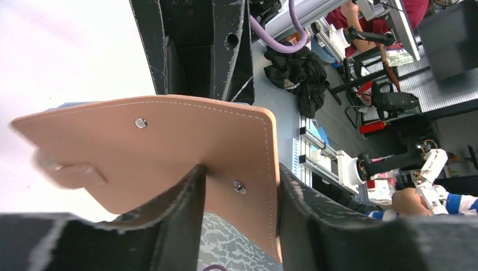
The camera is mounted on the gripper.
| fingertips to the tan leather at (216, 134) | 3.6 cm |
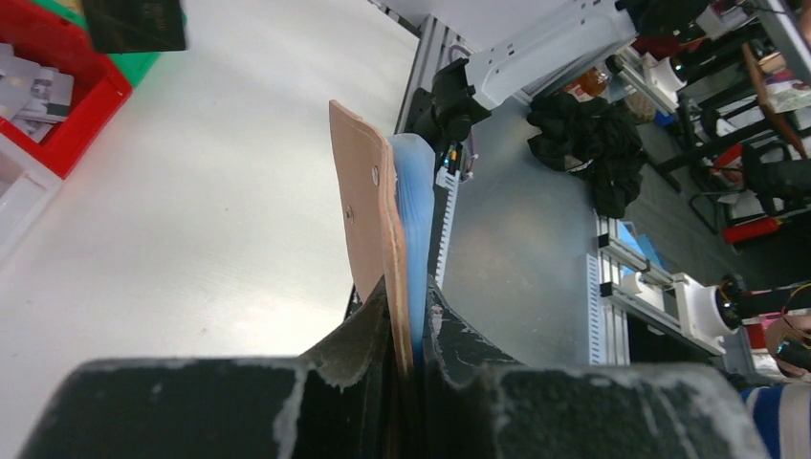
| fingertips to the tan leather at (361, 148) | 5.0 cm |
